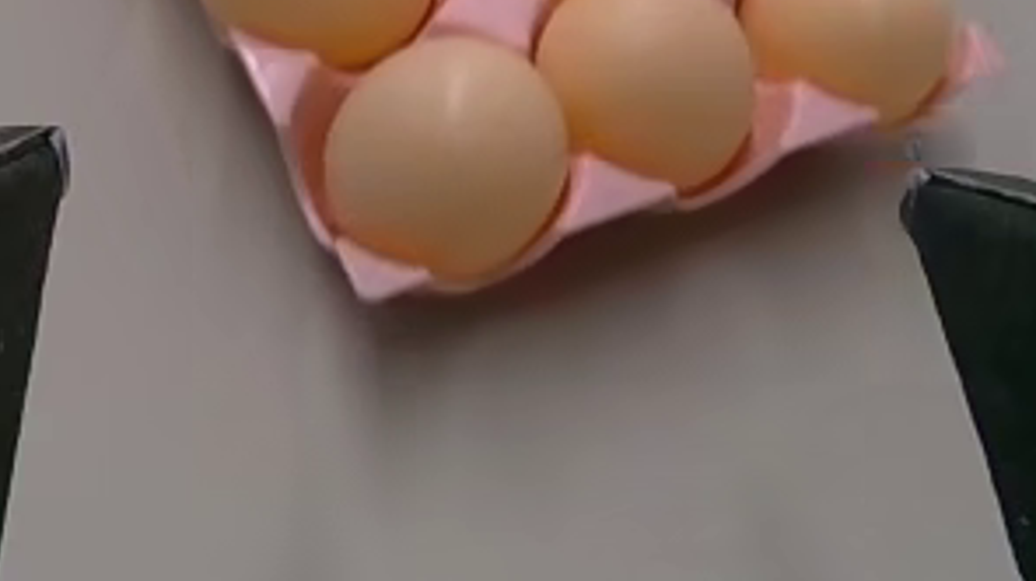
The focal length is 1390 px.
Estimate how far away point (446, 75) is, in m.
0.23
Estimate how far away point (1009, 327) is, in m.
0.09
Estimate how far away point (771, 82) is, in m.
0.26
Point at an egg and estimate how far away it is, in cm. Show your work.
Pixel: (442, 148)
Opposite edges: (339, 117), (561, 191)
Size in the image = sqrt((561 - 339)^2 + (191 - 117)^2) = 234 px
Real size: about 3.9 cm
Distance = focal length * real size / size in the image = 1390 * 3.9 / 234 = 23.2 cm
